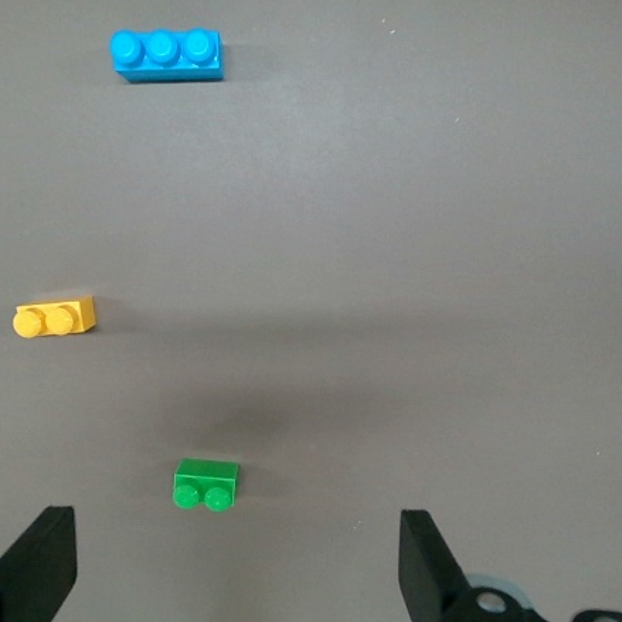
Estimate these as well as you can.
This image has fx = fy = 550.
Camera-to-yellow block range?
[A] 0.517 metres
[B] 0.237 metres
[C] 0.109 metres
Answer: [A]
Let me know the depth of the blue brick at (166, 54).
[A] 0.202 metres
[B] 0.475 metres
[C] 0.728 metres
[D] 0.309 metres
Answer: [B]
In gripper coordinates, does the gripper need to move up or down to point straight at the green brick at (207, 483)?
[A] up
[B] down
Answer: [B]
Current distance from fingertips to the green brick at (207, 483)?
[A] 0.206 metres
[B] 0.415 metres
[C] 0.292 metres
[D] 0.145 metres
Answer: [B]
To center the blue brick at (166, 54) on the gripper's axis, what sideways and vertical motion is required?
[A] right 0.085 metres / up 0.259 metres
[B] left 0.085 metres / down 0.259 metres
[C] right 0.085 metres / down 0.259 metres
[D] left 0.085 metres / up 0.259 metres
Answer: [D]
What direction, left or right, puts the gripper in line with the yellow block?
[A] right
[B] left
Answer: [B]
